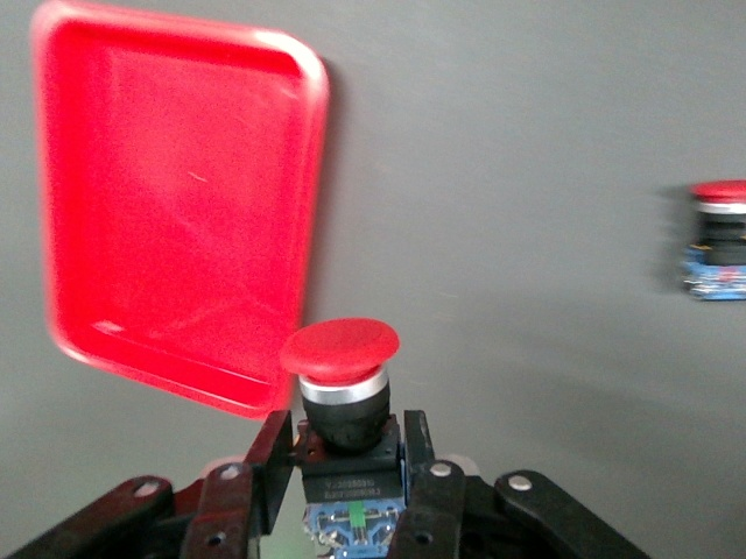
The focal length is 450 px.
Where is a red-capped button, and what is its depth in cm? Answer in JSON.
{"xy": [335, 352], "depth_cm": 13.9}
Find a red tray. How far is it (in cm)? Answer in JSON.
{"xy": [182, 125], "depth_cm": 39.7}
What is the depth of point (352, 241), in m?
0.386
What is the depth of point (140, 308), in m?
0.463
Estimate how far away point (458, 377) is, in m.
0.393
